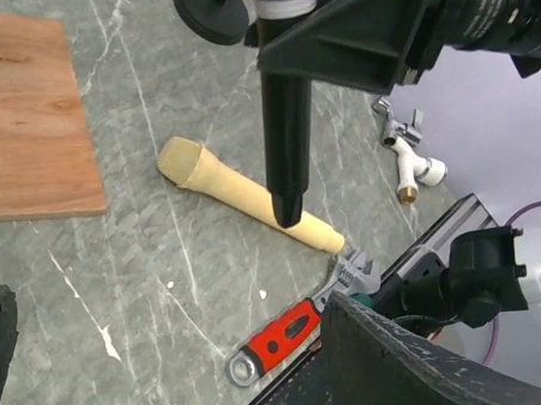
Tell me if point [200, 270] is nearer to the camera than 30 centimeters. no
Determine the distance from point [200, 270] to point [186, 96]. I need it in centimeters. approx. 22 centimeters
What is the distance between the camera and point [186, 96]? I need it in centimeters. approx. 61 centimeters
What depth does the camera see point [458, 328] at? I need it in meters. approx. 0.71 meters
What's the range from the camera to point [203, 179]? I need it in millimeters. approx. 520 millimeters
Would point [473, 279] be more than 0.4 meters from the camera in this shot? yes
